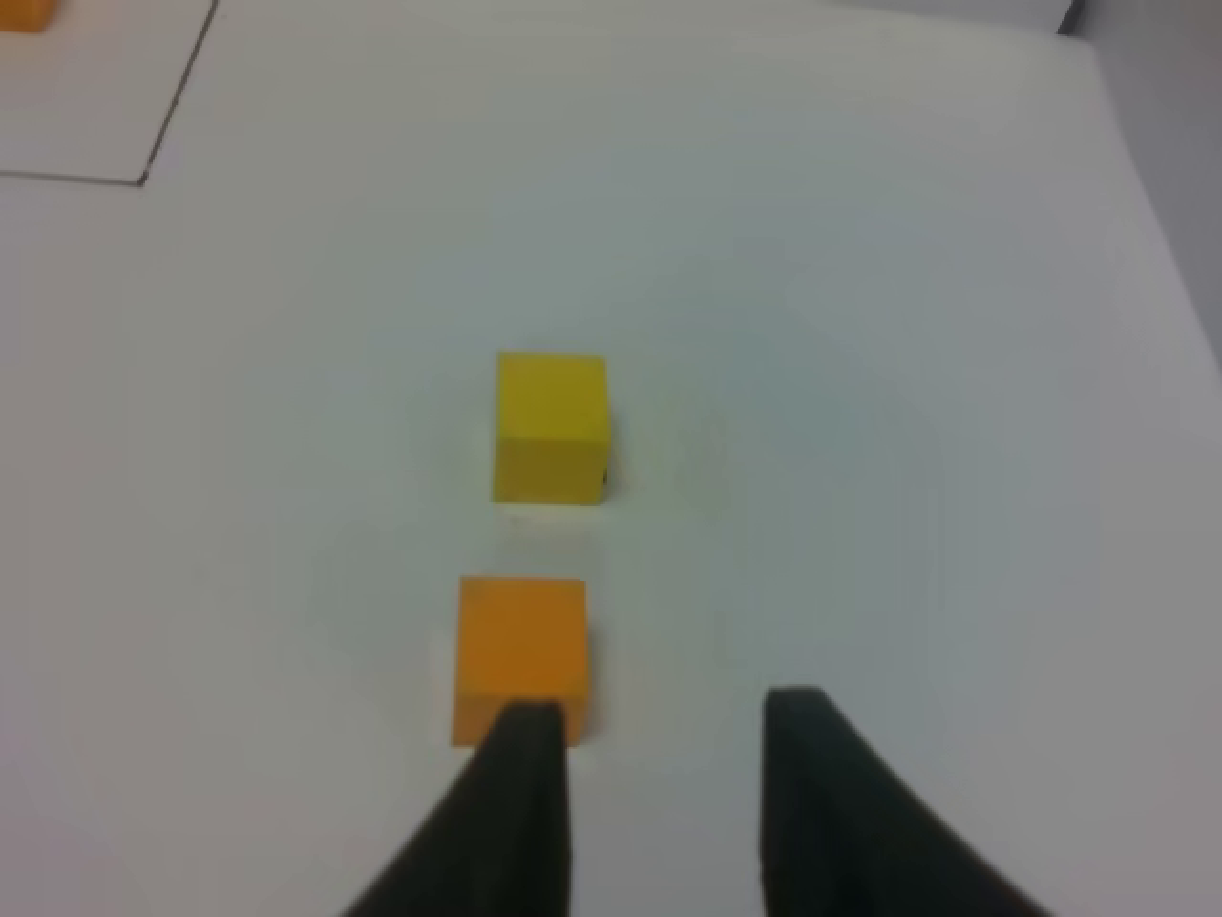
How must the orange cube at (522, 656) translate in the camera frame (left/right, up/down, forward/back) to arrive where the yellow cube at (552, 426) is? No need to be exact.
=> 1 cm to the right, 7 cm up, 5 cm forward
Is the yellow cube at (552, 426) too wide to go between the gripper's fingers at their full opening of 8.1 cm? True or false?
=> false
